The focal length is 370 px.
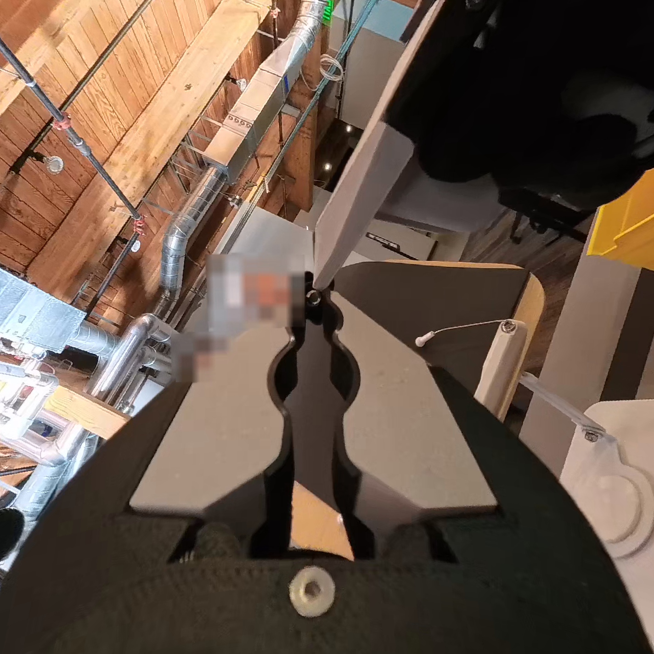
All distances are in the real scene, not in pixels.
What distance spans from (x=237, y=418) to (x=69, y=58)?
3453 millimetres

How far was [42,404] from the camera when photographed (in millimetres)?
2361

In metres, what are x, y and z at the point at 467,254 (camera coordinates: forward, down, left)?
(4.838, -0.924, -1.798)

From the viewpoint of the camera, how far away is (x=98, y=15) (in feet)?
8.277

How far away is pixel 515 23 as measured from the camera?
0.113m

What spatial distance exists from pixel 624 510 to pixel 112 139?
3.863 metres

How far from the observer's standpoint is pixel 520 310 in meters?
0.348

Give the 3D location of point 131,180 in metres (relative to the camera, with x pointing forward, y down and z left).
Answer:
(3.086, -1.230, 1.652)

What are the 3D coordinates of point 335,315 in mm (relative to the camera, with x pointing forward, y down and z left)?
(119, -4, -2)

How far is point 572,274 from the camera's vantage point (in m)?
2.127

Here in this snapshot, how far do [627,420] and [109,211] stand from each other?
3.531m

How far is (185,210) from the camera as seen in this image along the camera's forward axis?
10.934ft

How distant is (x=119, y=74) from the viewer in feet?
9.471

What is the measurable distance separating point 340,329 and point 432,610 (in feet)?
0.244

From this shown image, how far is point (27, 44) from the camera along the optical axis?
6.120ft

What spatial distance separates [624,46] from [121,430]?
173 mm

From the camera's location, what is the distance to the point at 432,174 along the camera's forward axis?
134mm
